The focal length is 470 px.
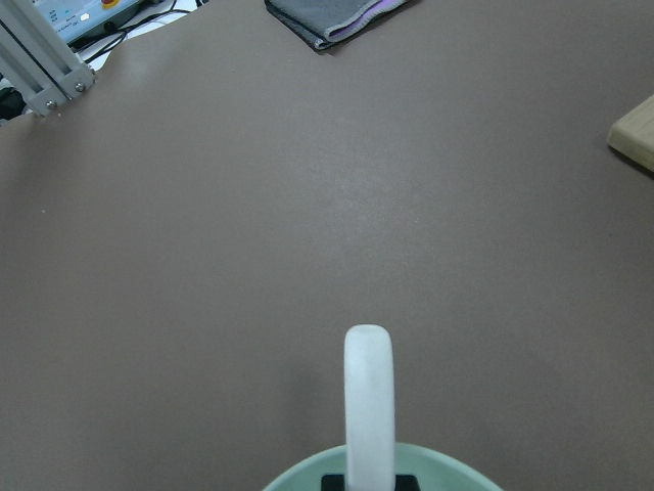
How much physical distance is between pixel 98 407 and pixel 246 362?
0.097 metres

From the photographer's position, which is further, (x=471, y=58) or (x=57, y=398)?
(x=471, y=58)

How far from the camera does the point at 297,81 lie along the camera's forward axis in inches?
16.02

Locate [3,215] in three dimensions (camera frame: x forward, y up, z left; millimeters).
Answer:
(415, 25, 286)

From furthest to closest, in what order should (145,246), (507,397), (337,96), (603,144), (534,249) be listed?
(337,96) → (145,246) → (603,144) → (534,249) → (507,397)

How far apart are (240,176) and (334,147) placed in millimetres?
75

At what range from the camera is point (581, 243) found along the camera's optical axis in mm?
263

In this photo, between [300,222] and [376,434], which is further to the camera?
[300,222]

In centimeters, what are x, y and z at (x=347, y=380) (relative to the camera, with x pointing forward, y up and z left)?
(14.1, -4.1, -0.6)

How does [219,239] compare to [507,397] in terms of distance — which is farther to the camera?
[219,239]

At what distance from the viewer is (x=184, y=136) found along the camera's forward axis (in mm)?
407

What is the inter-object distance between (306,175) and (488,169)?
0.127 meters

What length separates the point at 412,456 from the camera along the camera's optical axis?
0.184 metres

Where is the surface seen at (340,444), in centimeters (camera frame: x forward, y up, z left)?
(24.0, -10.2, -0.6)

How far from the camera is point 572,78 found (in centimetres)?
32.9

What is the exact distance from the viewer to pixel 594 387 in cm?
22.4

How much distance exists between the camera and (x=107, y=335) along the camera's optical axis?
0.316 metres

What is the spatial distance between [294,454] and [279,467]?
1.0 cm

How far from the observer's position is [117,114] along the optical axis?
452mm

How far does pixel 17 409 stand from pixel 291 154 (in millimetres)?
252

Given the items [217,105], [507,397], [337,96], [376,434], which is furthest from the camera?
[217,105]

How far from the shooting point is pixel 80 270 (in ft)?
1.163

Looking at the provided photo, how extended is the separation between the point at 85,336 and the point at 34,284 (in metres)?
0.078
